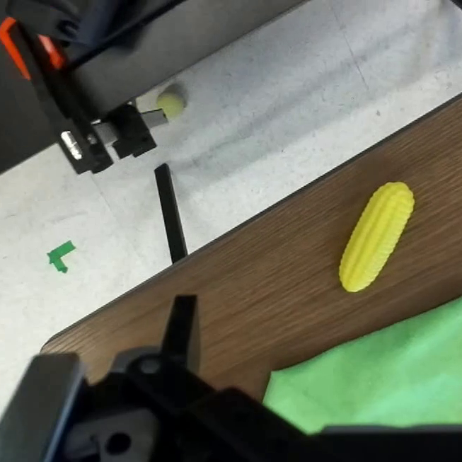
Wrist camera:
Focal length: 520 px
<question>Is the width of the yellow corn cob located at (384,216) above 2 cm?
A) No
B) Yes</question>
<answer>B) Yes</answer>
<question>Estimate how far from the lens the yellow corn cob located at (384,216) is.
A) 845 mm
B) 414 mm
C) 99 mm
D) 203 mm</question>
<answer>B) 414 mm</answer>
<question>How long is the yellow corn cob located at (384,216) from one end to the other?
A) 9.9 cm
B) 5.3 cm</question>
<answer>A) 9.9 cm</answer>
